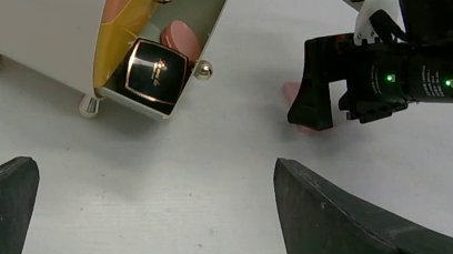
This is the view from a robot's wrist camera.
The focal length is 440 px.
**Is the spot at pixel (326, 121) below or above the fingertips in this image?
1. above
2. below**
1

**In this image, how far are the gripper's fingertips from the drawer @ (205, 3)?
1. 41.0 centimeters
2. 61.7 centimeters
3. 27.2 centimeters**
1

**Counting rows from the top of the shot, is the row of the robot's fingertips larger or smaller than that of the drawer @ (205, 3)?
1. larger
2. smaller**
1

